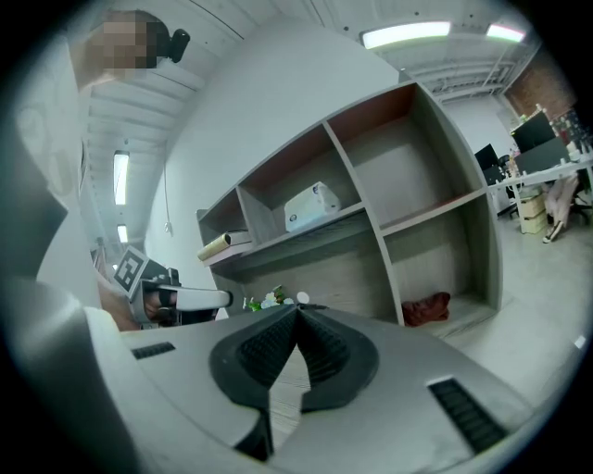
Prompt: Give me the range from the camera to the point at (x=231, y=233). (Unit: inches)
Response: 16.9 inches

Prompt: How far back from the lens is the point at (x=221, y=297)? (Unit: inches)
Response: 6.6 inches

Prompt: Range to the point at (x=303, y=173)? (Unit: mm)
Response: 442 millimeters

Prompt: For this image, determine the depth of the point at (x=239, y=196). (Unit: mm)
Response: 406 millimeters

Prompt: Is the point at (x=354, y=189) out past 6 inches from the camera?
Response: Yep

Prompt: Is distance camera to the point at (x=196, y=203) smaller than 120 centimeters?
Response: Yep

